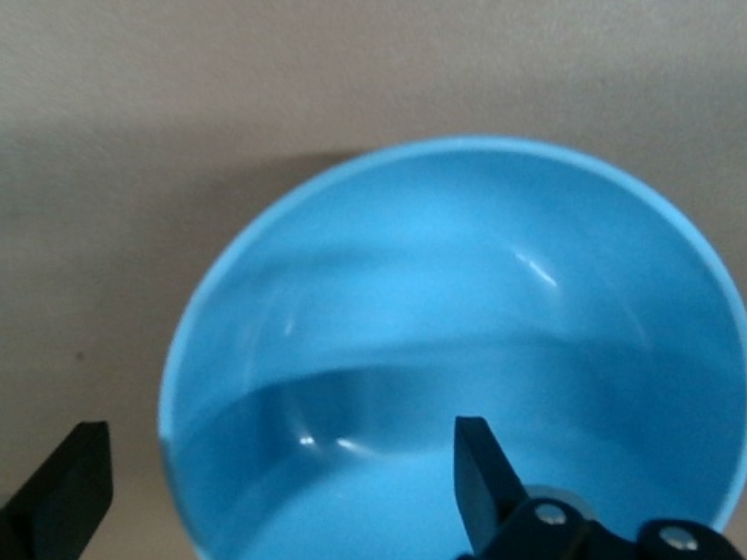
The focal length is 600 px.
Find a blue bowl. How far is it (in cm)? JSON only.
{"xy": [506, 281], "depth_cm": 17.6}
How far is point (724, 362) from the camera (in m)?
0.152
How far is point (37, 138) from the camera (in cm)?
17.6
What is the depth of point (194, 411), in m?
0.147
